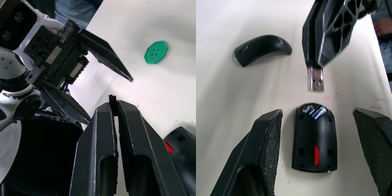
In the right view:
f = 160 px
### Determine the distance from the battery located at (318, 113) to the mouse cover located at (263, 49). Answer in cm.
About 16.5cm.

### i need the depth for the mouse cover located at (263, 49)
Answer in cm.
About 29.9cm.

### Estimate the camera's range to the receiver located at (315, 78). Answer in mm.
About 92mm.

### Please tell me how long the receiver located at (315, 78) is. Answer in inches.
About 0.6in.

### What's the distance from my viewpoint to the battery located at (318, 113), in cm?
About 22.5cm.

